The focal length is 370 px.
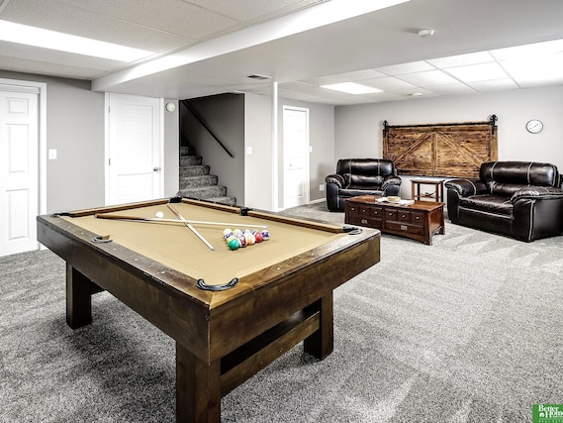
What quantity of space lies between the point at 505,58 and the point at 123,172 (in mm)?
5044

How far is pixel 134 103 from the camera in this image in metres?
5.29

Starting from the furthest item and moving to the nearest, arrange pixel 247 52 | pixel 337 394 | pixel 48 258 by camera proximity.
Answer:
pixel 48 258 → pixel 247 52 → pixel 337 394

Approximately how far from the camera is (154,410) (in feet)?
5.72

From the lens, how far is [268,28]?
2.79 m

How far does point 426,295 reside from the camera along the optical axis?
10.2 ft

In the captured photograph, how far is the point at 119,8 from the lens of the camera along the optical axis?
8.15ft

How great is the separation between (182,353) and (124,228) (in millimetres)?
1132

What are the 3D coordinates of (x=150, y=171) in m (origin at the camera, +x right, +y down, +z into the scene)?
(-1.94, -0.59, 5.59)

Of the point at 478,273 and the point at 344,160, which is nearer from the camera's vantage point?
the point at 478,273

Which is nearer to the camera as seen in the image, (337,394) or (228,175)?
(337,394)

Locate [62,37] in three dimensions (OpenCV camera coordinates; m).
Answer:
(-1.81, -1.45, 3.13)

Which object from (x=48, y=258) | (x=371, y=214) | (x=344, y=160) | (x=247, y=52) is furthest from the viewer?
(x=344, y=160)

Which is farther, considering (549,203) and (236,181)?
(236,181)

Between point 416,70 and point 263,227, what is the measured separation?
3733 millimetres

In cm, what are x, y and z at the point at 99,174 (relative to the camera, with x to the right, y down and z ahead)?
(-242, -49, 503)

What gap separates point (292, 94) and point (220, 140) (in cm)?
155

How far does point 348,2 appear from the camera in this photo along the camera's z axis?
2314 millimetres

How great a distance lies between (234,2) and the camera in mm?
2407

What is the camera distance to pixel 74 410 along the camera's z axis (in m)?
1.75

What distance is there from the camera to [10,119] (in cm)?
430

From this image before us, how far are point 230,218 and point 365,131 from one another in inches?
243

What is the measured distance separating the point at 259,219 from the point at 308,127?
5673 mm
